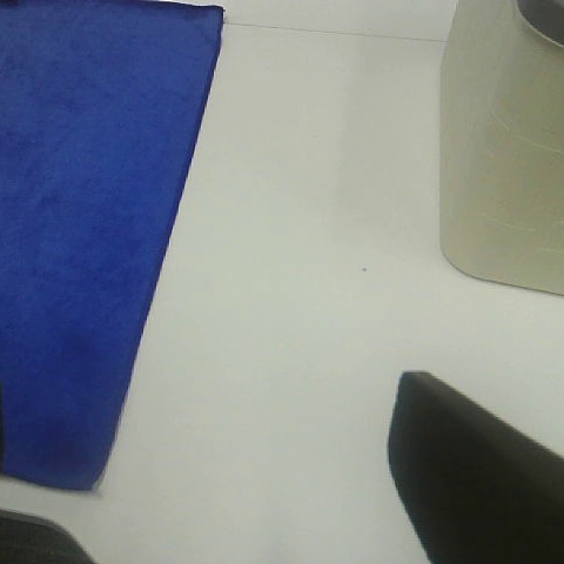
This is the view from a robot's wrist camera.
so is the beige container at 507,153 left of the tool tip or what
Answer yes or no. No
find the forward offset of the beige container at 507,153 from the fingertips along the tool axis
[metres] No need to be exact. 0.26 m
